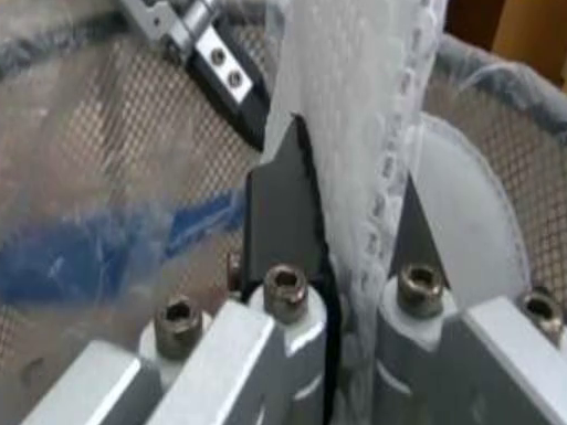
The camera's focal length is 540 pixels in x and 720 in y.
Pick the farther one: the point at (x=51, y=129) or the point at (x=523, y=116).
point at (x=523, y=116)
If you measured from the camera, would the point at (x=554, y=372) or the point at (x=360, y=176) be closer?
point at (x=554, y=372)
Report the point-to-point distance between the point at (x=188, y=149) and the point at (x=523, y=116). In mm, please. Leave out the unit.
171
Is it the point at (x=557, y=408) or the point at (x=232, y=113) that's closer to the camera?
point at (x=557, y=408)
